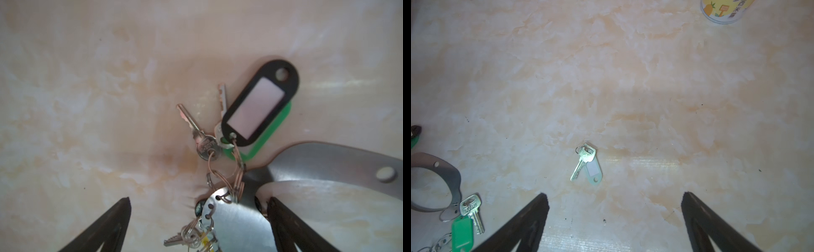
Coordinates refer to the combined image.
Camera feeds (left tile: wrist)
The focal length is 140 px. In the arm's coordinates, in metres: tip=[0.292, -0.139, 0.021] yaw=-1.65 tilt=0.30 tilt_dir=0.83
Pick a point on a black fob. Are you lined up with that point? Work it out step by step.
Black fob: pixel (259, 104)
Spot straight below the gripper: (201, 189)
Offset right in the picture ≈ 0.034 m
Offset up in the picture ≈ 0.063 m
Picture right, in the arm's axes = (cos(yaw), sin(yaw)) = (cos(-1.65), sin(-1.65)) = (-0.079, -0.997)
Picture up, in the arm's axes = (-sin(yaw), cos(yaw)) = (0.997, -0.079)
Move = offset right × picture right + offset up × picture up = 0.034 × (-0.079, -0.997) + 0.063 × (0.997, -0.079) = (0.060, -0.039) m
Goal = tip + move = (0.292, -0.139) + (0.060, -0.039) = (0.352, -0.178) m
Distance to move = √(0.060² + (-0.039)²) = 0.072 m
Lined up (within 0.02 m)? 0.072 ≥ 0.02, so no
